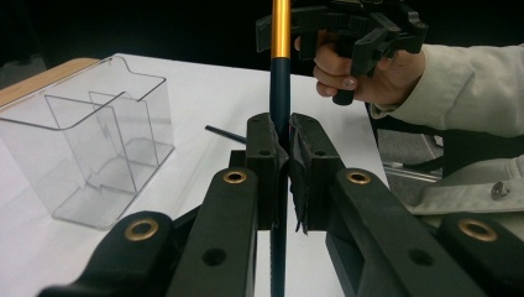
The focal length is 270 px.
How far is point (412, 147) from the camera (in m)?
1.87
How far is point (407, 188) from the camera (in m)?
1.55
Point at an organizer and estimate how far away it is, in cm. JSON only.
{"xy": [85, 130], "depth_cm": 18.0}
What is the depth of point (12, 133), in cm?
17.8
